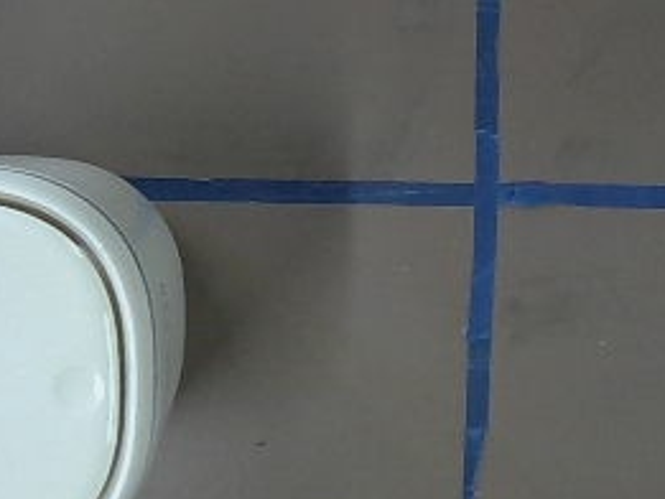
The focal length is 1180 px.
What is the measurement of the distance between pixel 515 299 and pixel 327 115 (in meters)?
0.11

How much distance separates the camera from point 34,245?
0.36 m

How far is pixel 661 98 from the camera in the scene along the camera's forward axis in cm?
48.6

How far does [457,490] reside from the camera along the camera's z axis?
51.0 centimetres

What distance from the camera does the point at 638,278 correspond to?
0.50 meters

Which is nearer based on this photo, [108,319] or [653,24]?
[108,319]

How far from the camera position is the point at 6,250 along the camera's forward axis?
35.9 cm

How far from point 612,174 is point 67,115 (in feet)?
0.75

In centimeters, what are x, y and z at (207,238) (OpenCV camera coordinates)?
(-5.2, -0.5, 49.5)

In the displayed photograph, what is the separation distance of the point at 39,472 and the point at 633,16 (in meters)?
0.29

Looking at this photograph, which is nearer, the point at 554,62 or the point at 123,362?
the point at 123,362

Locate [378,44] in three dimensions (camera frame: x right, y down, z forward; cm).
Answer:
(1.9, -8.5, 48.4)

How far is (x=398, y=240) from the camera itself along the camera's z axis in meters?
0.49

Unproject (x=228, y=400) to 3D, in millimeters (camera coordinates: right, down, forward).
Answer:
(-44, 65, 505)

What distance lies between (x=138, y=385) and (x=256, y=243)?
0.14 meters

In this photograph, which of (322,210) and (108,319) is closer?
(108,319)

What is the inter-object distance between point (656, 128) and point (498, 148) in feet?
0.22

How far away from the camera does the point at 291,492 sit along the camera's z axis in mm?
511

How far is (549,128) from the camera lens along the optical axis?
0.49 metres

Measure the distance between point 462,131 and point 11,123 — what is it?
7.33 inches

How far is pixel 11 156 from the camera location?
47.6 cm
